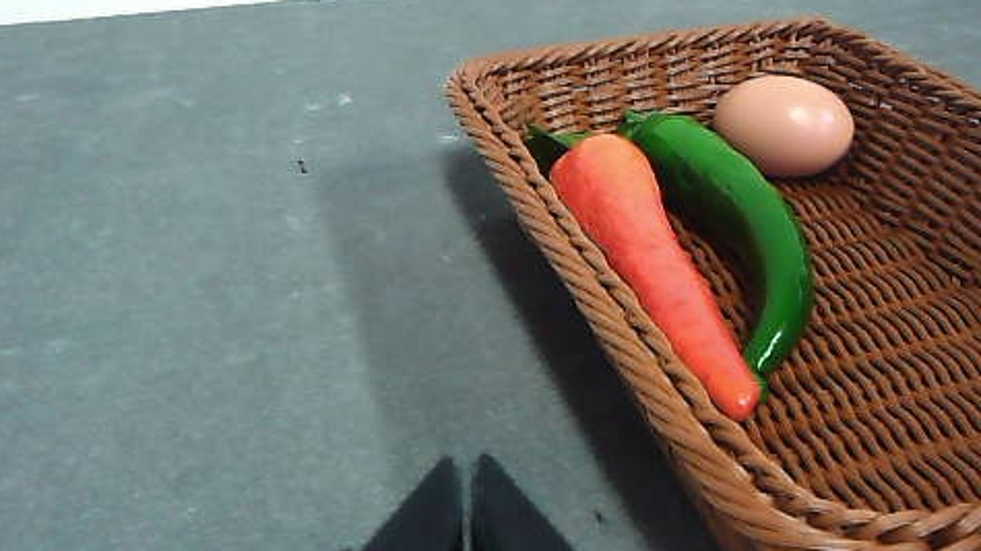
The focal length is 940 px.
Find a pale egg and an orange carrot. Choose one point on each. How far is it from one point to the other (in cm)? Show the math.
Pale egg: at (783, 126), depth: about 40.4 cm
Orange carrot: at (649, 258), depth: about 31.6 cm
Offset across the image: about 9.3 cm
Depth offset = 40.4 - 31.6 = 8.8 cm
Total distance = sqrt(offset across the image^2 + depth offset^2) = sqrt(9.3^2 + 8.8^2) = 12.8 cm
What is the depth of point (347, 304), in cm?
37.6
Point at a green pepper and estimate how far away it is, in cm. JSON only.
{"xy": [746, 221], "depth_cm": 34.6}
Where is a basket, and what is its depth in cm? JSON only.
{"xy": [948, 545], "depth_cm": 18.5}
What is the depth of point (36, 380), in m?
0.341
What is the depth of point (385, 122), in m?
0.525
